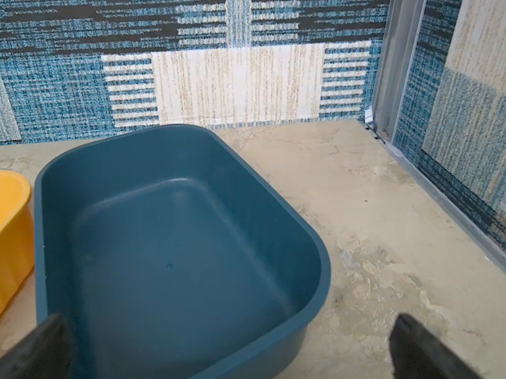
- does the gripper need to shift left to line up with the blue tub at pixel (173, 269)
(Y/N)
- Y.
- Determine the axial distance between the fingertips and the blue tub at pixel (173, 269). Answer in a sentence.
- The forward distance from the fingertips along the gripper's axis to the blue tub at pixel (173, 269) is 14.0 centimetres.
